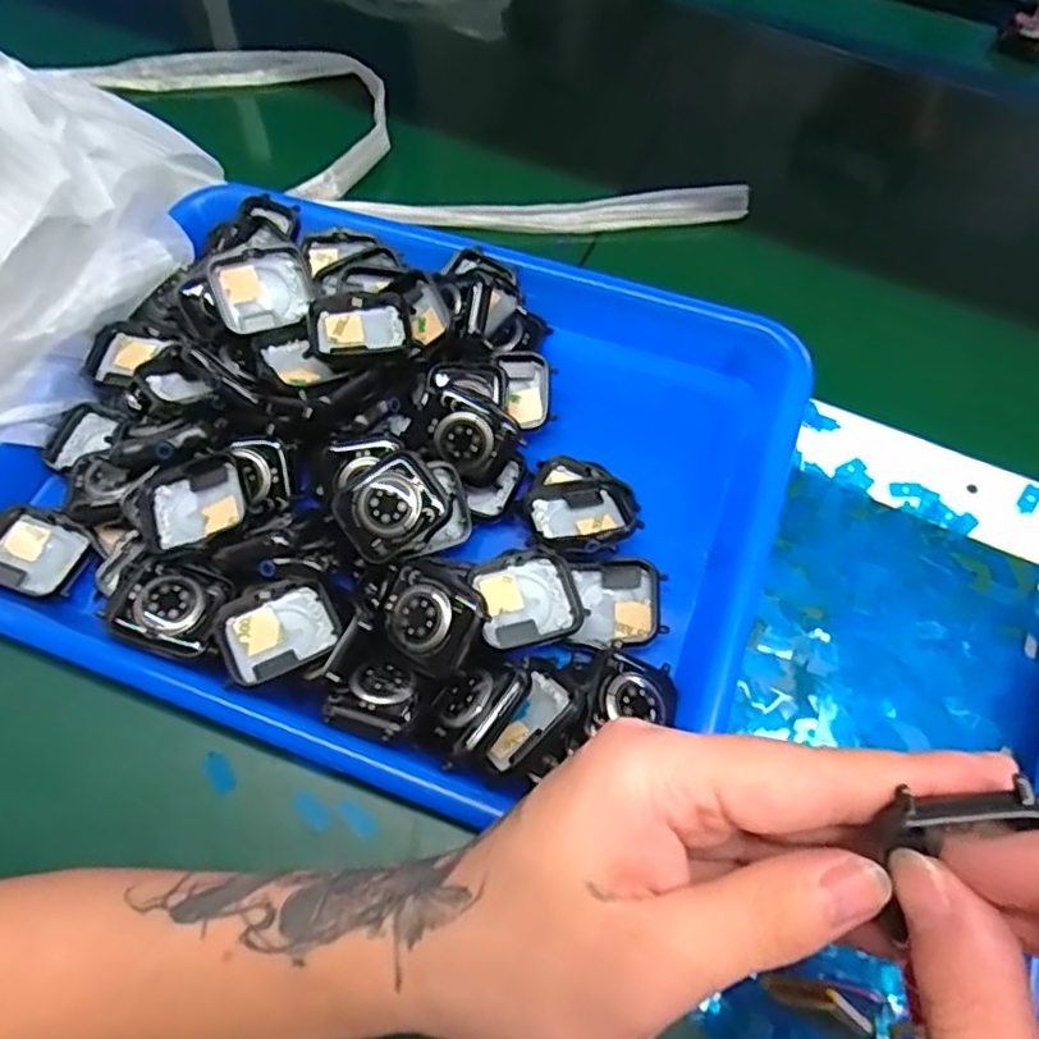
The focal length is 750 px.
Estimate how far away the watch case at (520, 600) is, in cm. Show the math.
Opposite edges: (482, 633), (583, 610)
Actual span: about 4.3 cm
Apparent span = sqrt((583 - 482)^2 + (633 - 610)^2) = 104 px
Depth = focal length * actual span / apparent span = 750 * 4.3 / 104 = 31.0 cm
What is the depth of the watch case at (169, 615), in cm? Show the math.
Opposite edges: (107, 600), (212, 644)
Actual span: about 4.4 cm
Apparent span = sqrt((212 - 107)^2 + (644 - 600)^2) = 114 px
Depth = focal length * actual span / apparent span = 750 * 4.4 / 114 = 28.9 cm
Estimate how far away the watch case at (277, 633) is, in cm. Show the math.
Opposite edges: (219, 650), (333, 605)
Actual span: about 4.7 cm
Apparent span = sqrt((333 - 219)^2 + (650 - 605)^2) = 123 px
Depth = focal length * actual span / apparent span = 750 * 4.7 / 123 = 28.7 cm
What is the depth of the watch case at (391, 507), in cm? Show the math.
Opposite edges: (347, 539), (437, 479)
Actual span: about 4.4 cm
Apparent span = sqrt((437 - 347)^2 + (539 - 479)^2) = 108 px
Depth = focal length * actual span / apparent span = 750 * 4.4 / 108 = 30.6 cm
